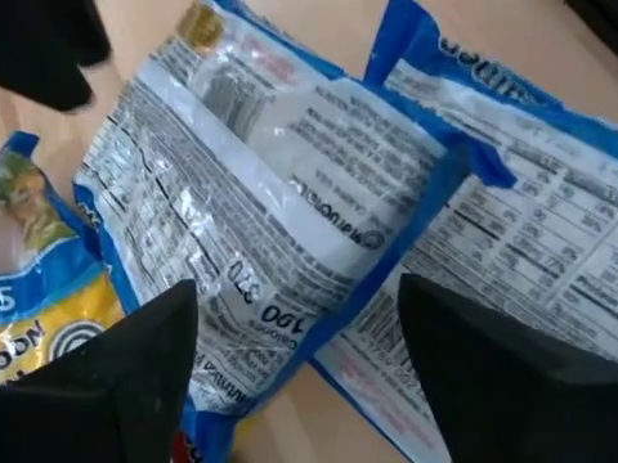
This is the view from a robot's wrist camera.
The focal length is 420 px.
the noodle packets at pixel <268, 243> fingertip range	18 mm
